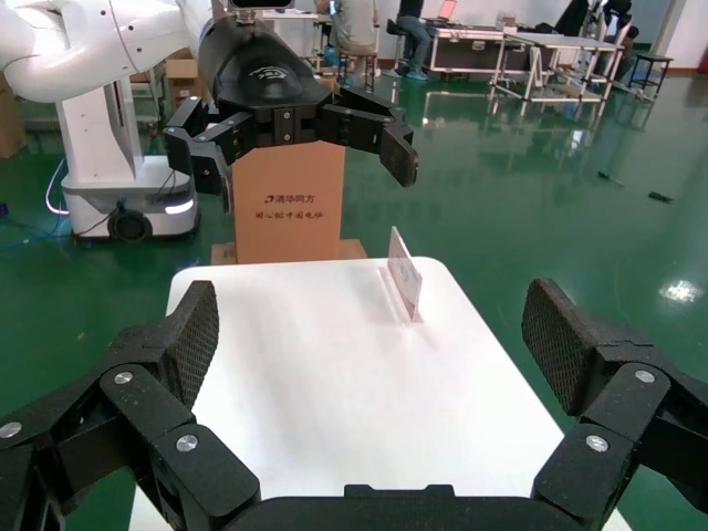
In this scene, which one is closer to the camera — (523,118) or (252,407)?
(252,407)

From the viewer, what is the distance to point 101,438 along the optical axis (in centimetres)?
9.3

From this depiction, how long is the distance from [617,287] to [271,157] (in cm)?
177.4

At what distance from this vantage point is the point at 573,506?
0.069m

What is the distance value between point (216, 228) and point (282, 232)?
3.098 feet

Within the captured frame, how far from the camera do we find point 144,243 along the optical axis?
7.991ft

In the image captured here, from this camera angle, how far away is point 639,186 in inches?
133.39

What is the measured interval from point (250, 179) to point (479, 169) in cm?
236.1

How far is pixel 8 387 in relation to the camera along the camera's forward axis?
159.6 centimetres

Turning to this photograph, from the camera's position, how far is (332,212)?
1.792m

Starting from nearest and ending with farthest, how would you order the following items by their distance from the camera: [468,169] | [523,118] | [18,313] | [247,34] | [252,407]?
[247,34], [252,407], [18,313], [468,169], [523,118]

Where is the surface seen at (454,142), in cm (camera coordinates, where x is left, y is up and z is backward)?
(-84.3, 104.1, -410.7)

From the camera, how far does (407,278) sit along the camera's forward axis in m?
0.908

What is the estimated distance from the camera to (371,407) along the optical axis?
69.8 centimetres

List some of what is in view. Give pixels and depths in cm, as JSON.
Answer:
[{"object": "small white card", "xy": [404, 274], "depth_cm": 92.5}]

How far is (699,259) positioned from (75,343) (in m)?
3.001

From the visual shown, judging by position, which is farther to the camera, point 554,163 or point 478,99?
point 478,99

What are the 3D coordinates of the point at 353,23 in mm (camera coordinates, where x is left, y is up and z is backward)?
(9, 2388, -4775)
